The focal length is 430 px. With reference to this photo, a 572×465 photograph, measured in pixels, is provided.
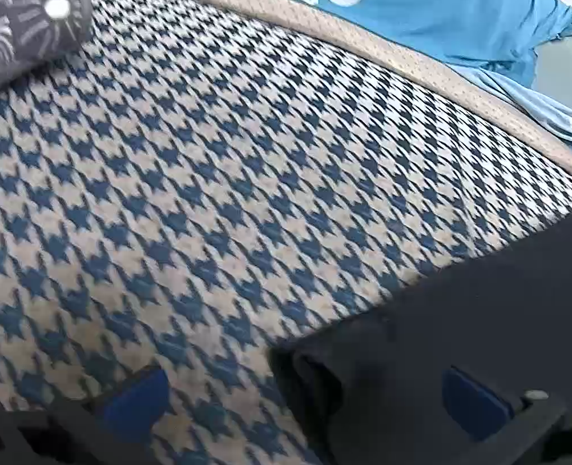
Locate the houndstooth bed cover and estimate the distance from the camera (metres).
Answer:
[182,196], 0.235 metres

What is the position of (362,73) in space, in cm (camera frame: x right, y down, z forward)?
(7.2, -15.3, 38.4)

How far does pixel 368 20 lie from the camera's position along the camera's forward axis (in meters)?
0.41

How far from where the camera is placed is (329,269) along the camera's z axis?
0.775 ft

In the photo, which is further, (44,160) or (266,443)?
(44,160)

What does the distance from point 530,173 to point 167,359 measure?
14.90 inches

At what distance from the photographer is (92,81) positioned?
0.27 metres

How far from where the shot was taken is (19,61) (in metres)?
0.21

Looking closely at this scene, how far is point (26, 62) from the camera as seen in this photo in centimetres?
21.8

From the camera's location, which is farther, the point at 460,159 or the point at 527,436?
the point at 460,159

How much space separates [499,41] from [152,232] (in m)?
0.41

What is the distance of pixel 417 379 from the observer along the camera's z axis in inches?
7.53

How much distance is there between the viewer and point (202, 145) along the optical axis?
10.41 inches

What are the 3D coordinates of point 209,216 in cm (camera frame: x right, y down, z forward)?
(-4.2, -0.9, 23.2)

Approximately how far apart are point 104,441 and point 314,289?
16.4 centimetres

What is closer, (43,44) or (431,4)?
(43,44)

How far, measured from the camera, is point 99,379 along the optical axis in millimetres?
156

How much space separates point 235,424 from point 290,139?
0.20 meters
